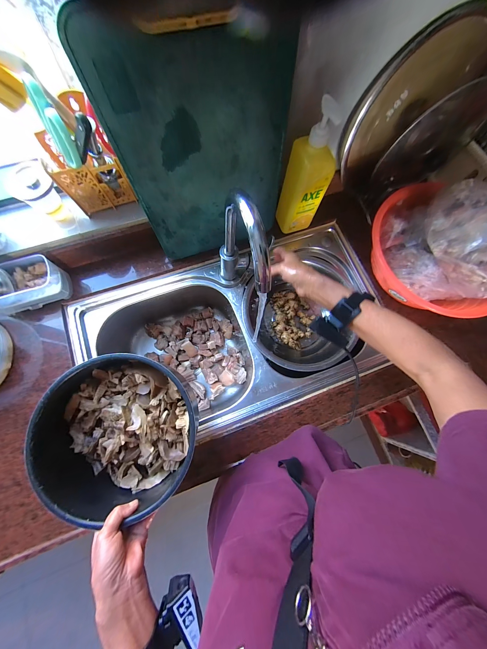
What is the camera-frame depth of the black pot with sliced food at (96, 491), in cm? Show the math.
Edges: (100, 355), (99, 529)
Physical size across the line of sight ≈ 28.2 cm
Size in pixels = √((100 - 99)² + (529 - 355)²) = 174 px
Focal length ≈ 220 px
Distance from the camera = focal length · physical size / size in pixels = 220 · 28.2 / 174 = 35.7 cm
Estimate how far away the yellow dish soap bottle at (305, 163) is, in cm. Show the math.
Edges: (329, 94), (295, 232)
Physical size across the line of sight ≈ 31.6 cm
Size in pixels = √((329 - 295)² + (232 - 94)²) = 142 px
Distance from the camera = focal length · physical size / size in pixels = 220 · 31.6 / 142 = 49.0 cm
